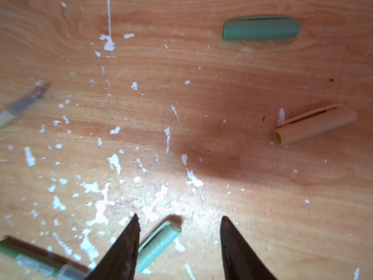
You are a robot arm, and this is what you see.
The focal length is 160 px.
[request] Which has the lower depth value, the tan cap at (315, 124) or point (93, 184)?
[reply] tan cap at (315, 124)
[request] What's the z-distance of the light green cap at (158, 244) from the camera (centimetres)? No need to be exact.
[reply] 15
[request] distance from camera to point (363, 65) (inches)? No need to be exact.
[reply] 5
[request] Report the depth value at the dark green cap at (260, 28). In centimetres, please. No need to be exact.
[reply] 13
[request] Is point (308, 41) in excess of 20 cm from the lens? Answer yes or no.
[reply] No.
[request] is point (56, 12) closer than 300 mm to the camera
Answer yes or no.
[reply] Yes.
